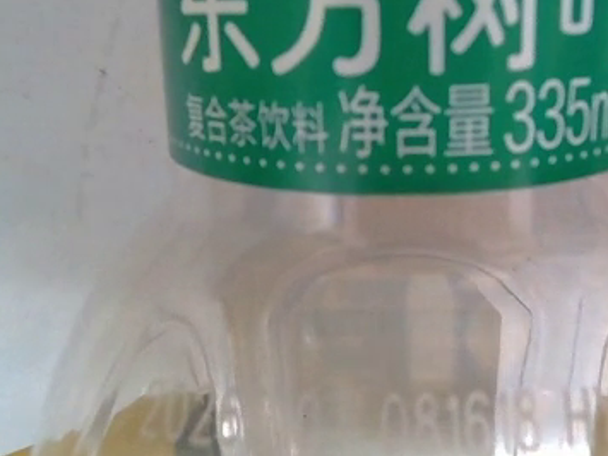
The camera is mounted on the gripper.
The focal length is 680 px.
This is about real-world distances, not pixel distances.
The segment joining pixel (175, 134) and pixel (442, 66) has a length of 5.2 cm.
The segment joining pixel (480, 84) and pixel (464, 172) has a length of 1.2 cm.
The segment joining pixel (470, 163) and pixel (213, 324) has a length of 6.1 cm.
Pixel (175, 134) is at a depth of 12.0 cm.
From where the picture was taken, pixel (33, 199) is about 13.6 cm away.
The depth of pixel (464, 172) is 9.3 cm.
